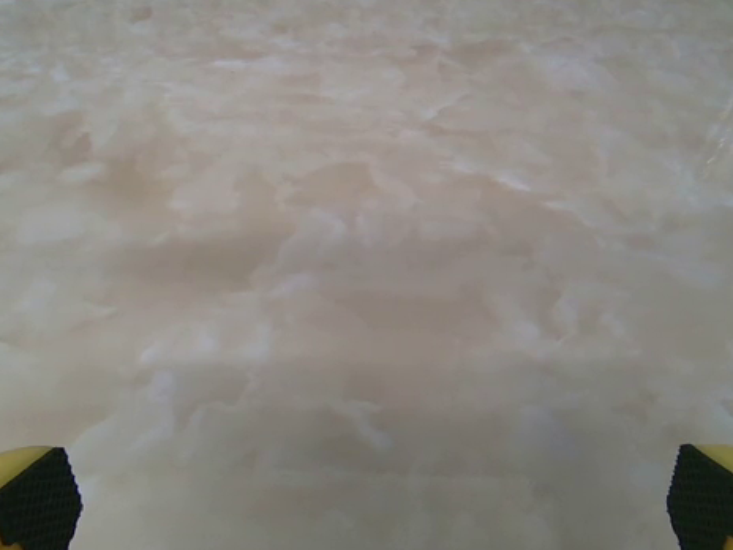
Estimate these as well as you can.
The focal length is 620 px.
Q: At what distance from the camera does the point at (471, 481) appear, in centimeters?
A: around 17.5cm
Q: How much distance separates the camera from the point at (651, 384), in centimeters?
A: around 19.4cm
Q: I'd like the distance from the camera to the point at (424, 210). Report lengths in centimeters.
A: around 24.2cm
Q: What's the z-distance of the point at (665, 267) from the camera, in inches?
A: around 8.8in
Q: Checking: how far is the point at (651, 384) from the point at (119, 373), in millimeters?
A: around 166mm
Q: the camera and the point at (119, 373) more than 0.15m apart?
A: yes
